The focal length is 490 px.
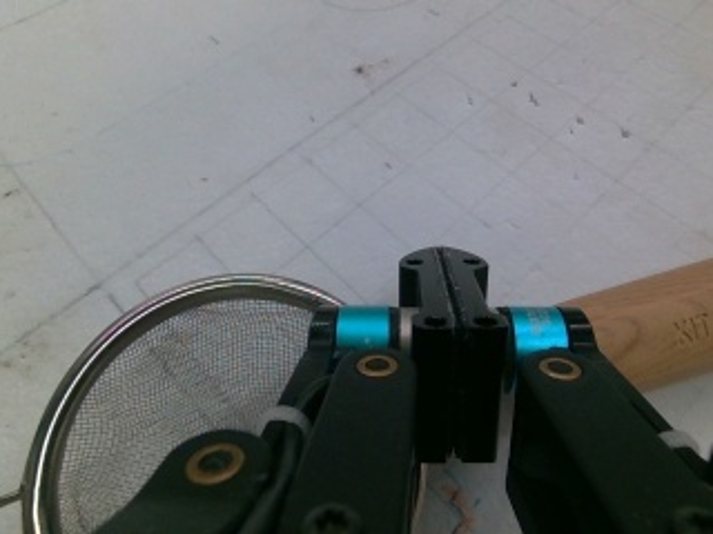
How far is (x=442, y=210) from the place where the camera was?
13.6 cm

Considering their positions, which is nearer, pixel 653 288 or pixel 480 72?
pixel 653 288

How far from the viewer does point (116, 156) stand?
0.507 feet

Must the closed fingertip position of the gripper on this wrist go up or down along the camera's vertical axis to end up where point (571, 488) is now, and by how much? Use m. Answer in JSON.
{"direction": "down", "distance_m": 0.017}

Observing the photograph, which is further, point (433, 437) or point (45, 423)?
point (45, 423)

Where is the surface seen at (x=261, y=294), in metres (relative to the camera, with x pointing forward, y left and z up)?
(0.108, 0.021, -0.006)

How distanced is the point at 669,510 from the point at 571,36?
0.565ft

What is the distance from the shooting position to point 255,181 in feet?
0.478

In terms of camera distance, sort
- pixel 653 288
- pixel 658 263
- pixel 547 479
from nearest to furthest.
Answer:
1. pixel 547 479
2. pixel 653 288
3. pixel 658 263

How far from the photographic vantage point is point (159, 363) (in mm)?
105

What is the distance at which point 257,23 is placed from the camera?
0.601 feet

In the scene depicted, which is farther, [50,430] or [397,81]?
[397,81]

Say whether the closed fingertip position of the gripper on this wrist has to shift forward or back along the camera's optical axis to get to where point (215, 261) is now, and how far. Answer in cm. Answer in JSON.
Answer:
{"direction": "forward", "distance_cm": 2.1}

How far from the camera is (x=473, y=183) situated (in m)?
0.140

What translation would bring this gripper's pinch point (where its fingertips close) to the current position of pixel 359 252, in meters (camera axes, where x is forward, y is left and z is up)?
(0.019, 0.017, 0.011)

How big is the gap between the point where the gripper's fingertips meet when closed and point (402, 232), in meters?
0.028

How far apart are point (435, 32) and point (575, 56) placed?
0.051 m

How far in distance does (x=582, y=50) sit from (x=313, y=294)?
0.442 ft

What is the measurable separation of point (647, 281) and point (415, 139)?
8.1 centimetres

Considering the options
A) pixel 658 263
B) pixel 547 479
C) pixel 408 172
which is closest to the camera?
pixel 547 479

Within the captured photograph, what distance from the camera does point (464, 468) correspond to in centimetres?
10.1

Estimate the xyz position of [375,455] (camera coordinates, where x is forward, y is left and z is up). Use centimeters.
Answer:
(5.1, -0.2, -2.0)

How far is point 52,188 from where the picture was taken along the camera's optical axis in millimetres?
150

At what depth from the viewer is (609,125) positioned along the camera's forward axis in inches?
5.80

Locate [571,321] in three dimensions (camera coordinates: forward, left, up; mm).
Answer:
(75, -34, -9)

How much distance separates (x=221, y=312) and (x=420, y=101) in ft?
0.314

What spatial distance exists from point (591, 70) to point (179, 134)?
0.456 ft
